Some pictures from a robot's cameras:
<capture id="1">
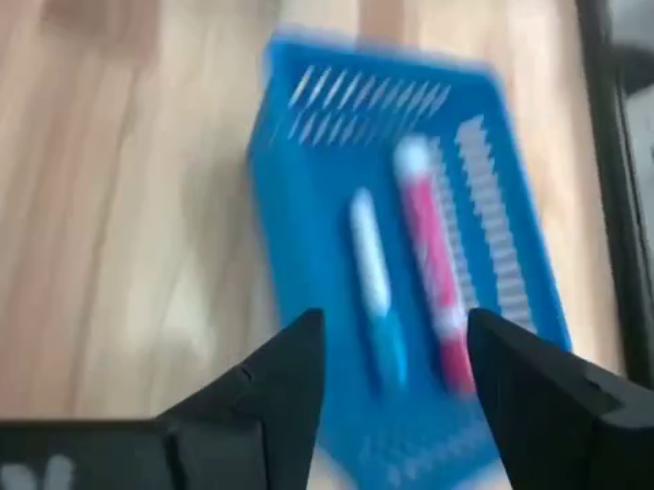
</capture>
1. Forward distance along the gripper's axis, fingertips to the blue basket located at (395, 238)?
108 millimeters
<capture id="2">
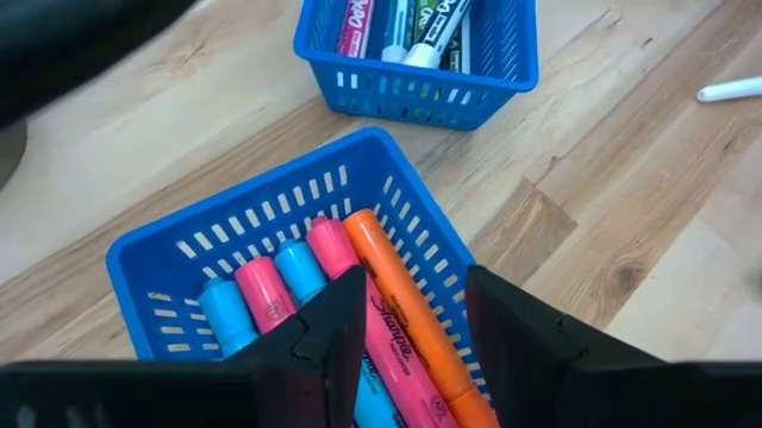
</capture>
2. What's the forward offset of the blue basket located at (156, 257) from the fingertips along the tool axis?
32 millimeters
